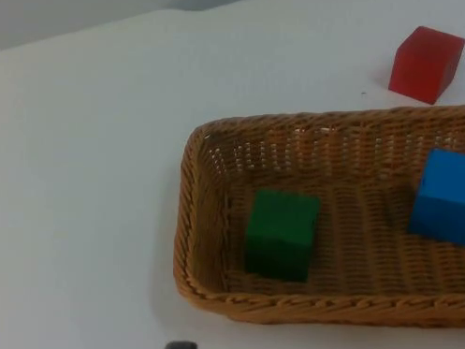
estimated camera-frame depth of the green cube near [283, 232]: 42.0 centimetres.
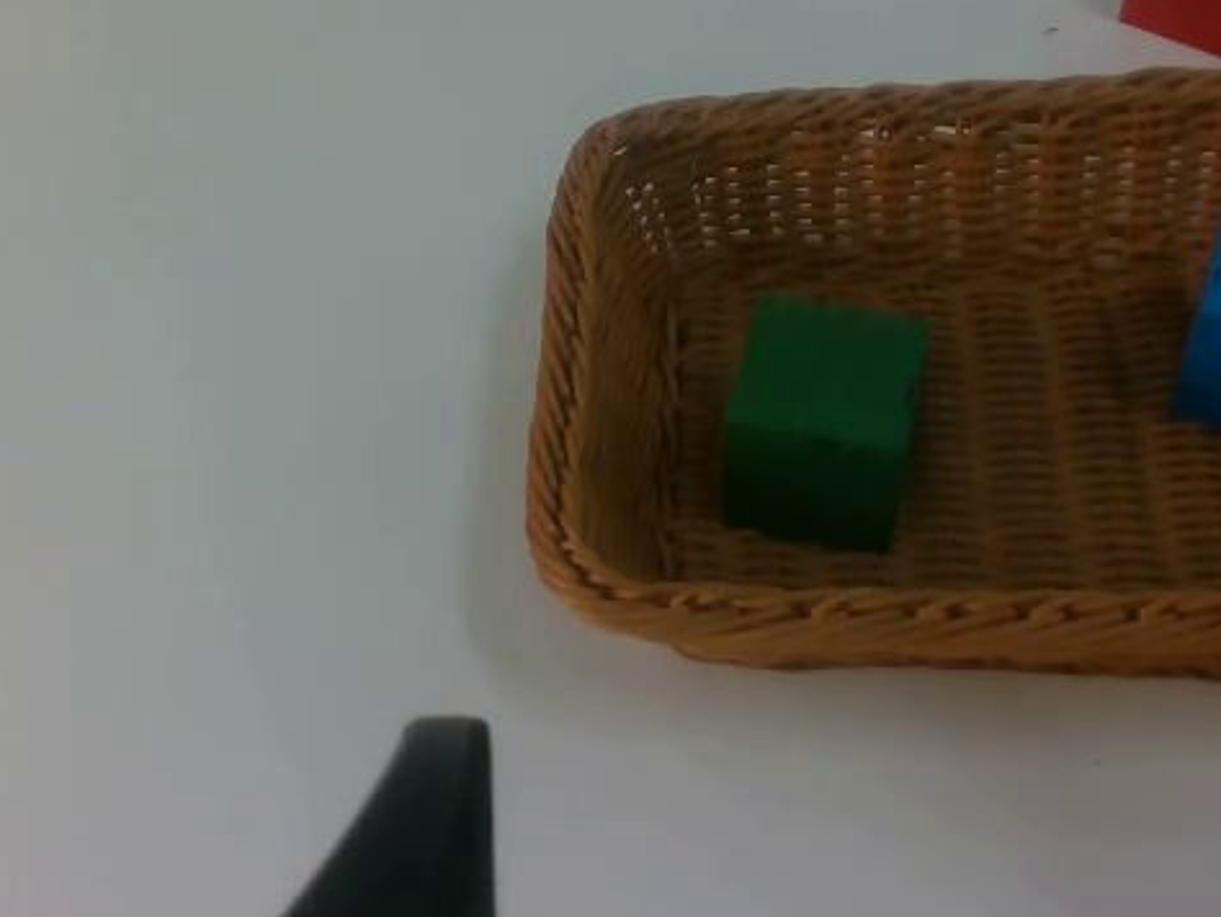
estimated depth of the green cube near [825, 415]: 41.9 centimetres.
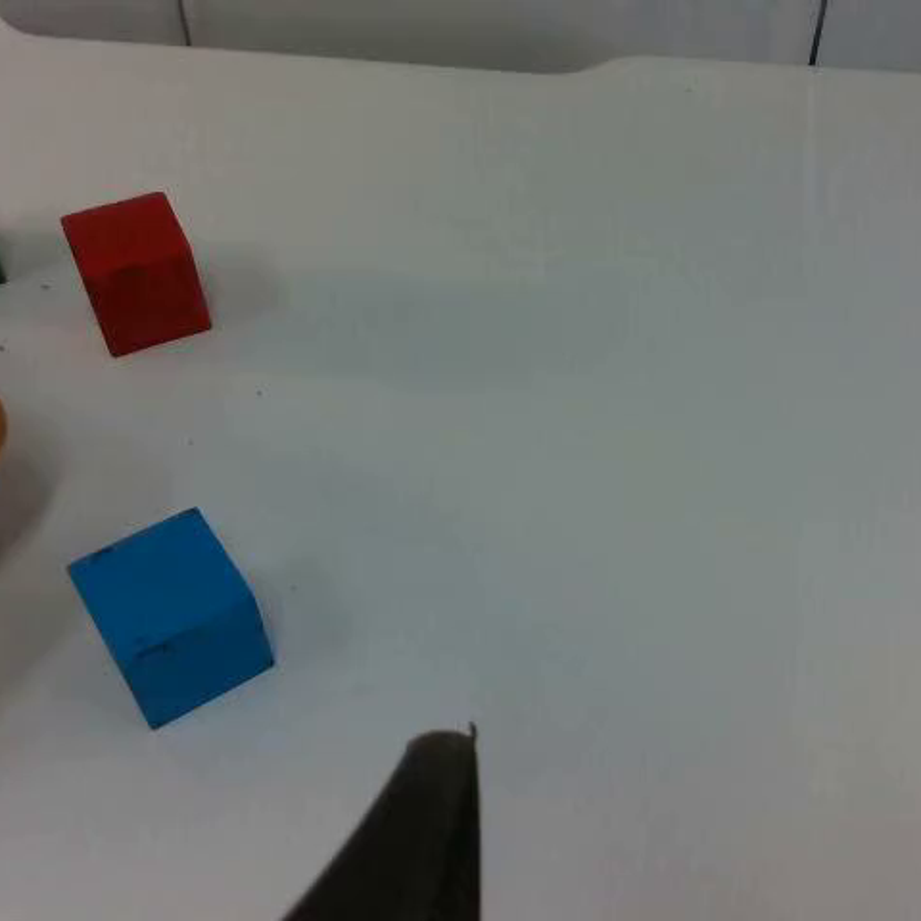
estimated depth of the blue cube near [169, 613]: 40.2 centimetres.
